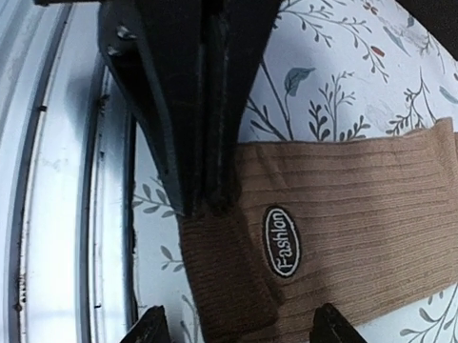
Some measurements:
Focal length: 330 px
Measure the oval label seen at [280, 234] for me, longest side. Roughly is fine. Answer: 3 cm
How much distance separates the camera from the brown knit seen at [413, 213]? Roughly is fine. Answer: 14 cm
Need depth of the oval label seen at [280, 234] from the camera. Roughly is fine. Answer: 12 cm
